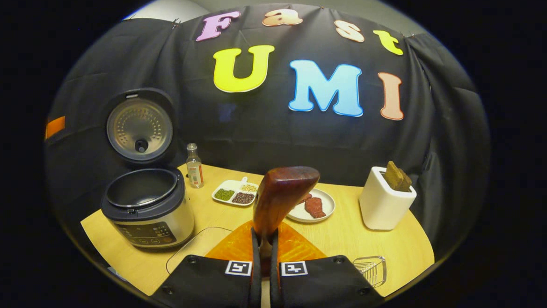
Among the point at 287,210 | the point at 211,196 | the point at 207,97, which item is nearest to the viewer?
the point at 287,210

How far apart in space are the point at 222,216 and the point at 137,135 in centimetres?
37.3

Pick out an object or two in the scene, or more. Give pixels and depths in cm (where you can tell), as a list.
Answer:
- plate (329, 206): 46.8 cm
- small bottle (193, 166): 51.5 cm
- divided dish (236, 194): 53.2 cm
- clear lidded tray (190, 247)
- counter (401, 252)
- cooker (149, 209): 18.3 cm

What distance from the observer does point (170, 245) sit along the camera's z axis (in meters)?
0.21

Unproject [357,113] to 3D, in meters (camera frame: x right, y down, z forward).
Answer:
(0.433, -0.235, 0.657)

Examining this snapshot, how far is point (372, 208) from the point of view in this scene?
14.18 inches

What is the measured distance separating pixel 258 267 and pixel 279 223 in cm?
3.9

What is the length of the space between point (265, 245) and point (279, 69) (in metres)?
0.78

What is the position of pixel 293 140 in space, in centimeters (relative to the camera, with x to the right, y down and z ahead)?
(9.8, -7.7, 73.7)

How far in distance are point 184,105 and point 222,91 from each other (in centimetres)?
26.2

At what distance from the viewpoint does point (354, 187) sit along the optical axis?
0.63m

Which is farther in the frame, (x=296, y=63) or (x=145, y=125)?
(x=296, y=63)

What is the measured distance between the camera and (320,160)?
749 mm

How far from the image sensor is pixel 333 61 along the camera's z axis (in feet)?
1.97

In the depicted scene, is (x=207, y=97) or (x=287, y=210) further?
(x=207, y=97)

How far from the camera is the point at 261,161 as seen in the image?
78.4 centimetres

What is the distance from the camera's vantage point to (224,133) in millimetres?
757

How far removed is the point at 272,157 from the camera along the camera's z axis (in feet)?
2.54
